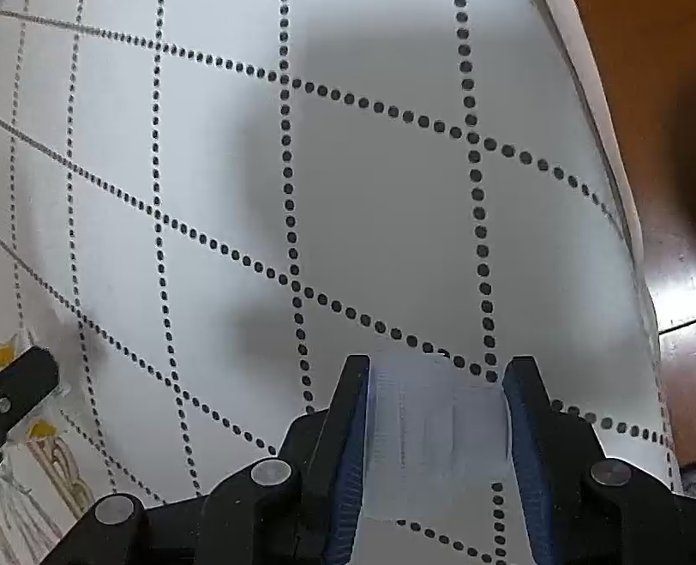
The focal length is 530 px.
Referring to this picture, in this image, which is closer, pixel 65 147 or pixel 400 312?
pixel 400 312

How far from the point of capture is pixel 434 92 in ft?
0.426

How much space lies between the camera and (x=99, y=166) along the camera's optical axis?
19.0 centimetres

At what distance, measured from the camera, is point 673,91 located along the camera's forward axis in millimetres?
448

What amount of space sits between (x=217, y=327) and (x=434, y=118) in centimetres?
9.5

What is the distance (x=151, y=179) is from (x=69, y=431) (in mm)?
132

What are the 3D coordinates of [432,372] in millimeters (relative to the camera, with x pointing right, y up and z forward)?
(22, -24, 139)

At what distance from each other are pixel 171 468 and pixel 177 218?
0.314 ft

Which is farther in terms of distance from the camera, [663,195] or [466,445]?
[663,195]

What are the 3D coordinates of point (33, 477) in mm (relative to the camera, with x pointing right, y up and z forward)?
(-183, -112, 249)

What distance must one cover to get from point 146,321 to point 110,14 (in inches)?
4.88

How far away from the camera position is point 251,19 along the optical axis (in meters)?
0.153

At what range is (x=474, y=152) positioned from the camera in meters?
0.127

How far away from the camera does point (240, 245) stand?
6.39 inches

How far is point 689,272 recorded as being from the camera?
1.524ft

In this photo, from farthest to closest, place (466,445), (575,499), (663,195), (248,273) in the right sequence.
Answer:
(663,195) > (248,273) > (466,445) > (575,499)

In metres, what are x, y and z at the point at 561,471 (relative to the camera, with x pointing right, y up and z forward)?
(0.035, -0.033, 0.081)

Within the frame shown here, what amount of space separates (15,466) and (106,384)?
136 mm

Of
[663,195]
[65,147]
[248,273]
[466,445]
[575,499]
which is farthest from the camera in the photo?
[663,195]

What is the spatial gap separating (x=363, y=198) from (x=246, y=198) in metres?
0.039

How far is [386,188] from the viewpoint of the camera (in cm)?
13.9

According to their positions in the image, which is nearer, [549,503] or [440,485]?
[549,503]

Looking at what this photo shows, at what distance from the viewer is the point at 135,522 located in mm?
73
